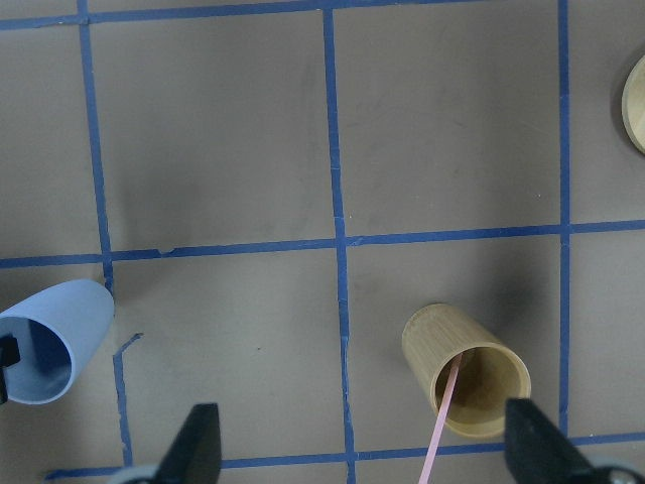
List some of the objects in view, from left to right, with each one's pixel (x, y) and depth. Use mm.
- light blue cup: [57, 330]; 365 mm
- pink straw: [431, 454]; 347 mm
- beige cup: [490, 373]; 446 mm

